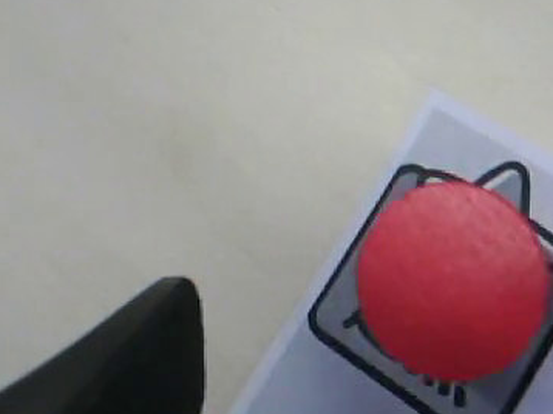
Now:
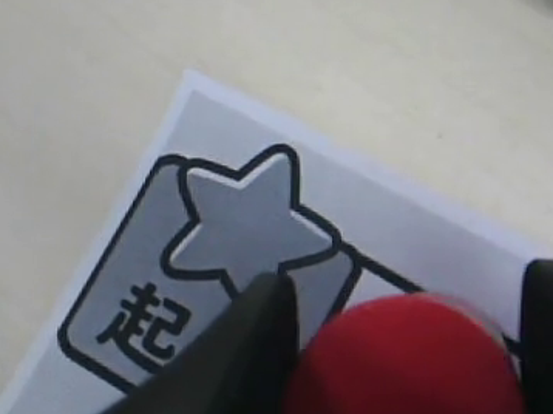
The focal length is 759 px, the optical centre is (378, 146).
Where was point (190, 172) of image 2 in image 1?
[428, 181]
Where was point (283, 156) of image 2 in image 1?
[515, 173]
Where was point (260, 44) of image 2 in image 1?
[496, 68]
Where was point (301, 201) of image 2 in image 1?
[531, 216]
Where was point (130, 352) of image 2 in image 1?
[373, 340]
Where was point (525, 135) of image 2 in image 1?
out of view
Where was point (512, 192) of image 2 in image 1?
out of view
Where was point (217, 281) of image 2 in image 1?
hidden
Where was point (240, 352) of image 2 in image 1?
on the gripper
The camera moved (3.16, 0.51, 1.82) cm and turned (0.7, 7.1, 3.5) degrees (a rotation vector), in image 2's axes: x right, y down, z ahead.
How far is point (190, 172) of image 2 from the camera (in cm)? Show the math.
Same point in image 1: (428, 181)
Lens distortion: small
Without the rotation = (428, 181) rotated by (-0.7, -7.1, -3.5) degrees = (336, 190)
Shift in x = 336 − 190 = 146 px
Pixels from centre = 336 − 378 = -42 px
Depth = (focal length × move right − pixels from centre × move ahead) ÷ shift = (759 × 3.16 − (-42) × 1.82) ÷ 146 = (2398.44 − (-76.44)) ÷ 146 = 2474.88 ÷ 146 = 17.0 cm
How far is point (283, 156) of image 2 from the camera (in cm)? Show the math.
Same point in image 1: (515, 173)
Lens distortion: small
Without the rotation = (515, 173) rotated by (-0.7, -7.1, -3.5) degrees = (421, 176)
Shift in x = 421 − 283 = 138 px
Pixels from centre = 421 − 378 = 43 px
Depth = (focal length × move right − pixels from centre × move ahead) ÷ shift = (759 × 3.16 − 43 × 1.82) ÷ 138 = (2398.44 − 78.26) ÷ 138 = 2320.18 ÷ 138 = 16.8 cm
